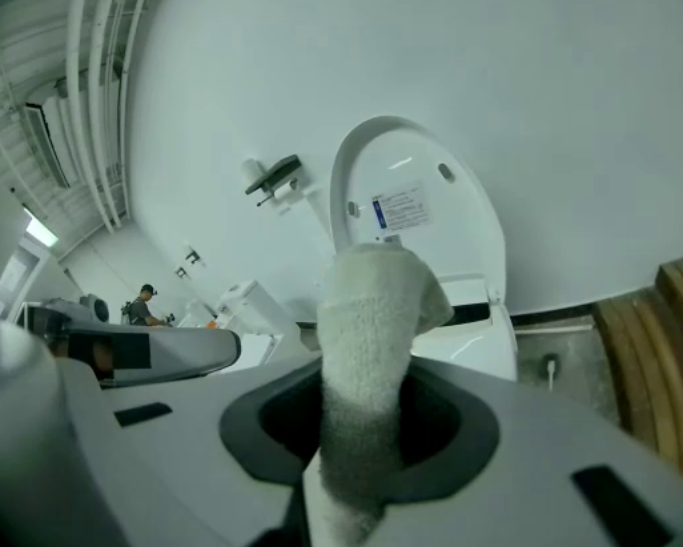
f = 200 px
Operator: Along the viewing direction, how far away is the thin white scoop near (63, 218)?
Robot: I can't find the thin white scoop in this picture.
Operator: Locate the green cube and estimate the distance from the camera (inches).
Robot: I can't spot any green cube.
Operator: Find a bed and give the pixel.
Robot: I can't see the bed here.
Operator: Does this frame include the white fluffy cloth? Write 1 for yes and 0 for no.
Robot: 1
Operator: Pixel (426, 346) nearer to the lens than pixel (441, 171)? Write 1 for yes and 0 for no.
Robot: 0
